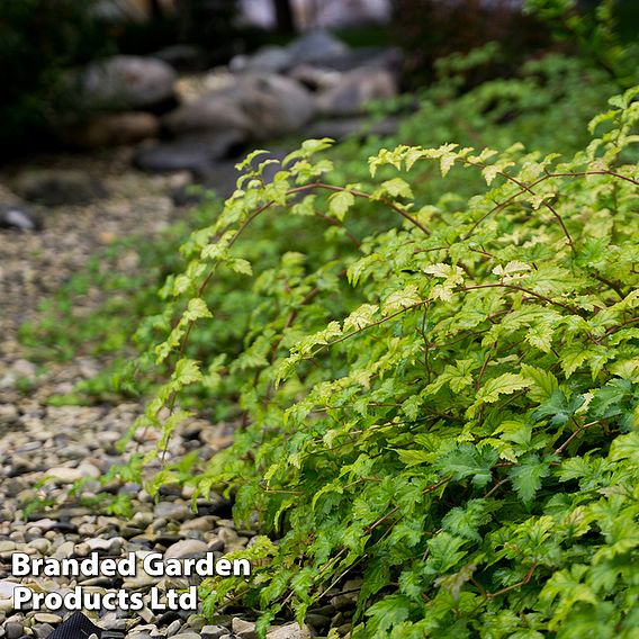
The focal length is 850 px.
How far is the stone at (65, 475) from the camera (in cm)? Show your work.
Opposite edges: (45, 475), (81, 475)
Actual span: about 13.2 cm
Apparent span = 81 - 45 = 36 px
Distance from the camera = focal length * actual span / apparent span = 850 * 13.2 / 36 = 311.7 cm
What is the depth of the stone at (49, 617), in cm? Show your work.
Opposite edges: (33, 616), (60, 619)
Actual span: about 7.2 cm
Apparent span = sqrt((60 - 33)^2 + (619 - 616)^2) = 27 px
Distance from the camera = focal length * actual span / apparent span = 850 * 7.2 / 27 = 226.7 cm
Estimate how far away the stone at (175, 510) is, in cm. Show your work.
Opposite edges: (153, 509), (191, 513)
Actual span: about 12.5 cm
Apparent span = sqrt((191 - 153)^2 + (513 - 509)^2) = 38 px
Distance from the camera = focal length * actual span / apparent span = 850 * 12.5 / 38 = 279.6 cm
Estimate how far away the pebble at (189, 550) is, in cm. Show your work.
Opposite edges: (166, 550), (208, 548)
Actual span: about 12.8 cm
Apparent span = sqrt((208 - 166)^2 + (550 - 548)^2) = 42 px
Distance from the camera = focal length * actual span / apparent span = 850 * 12.8 / 42 = 259.0 cm
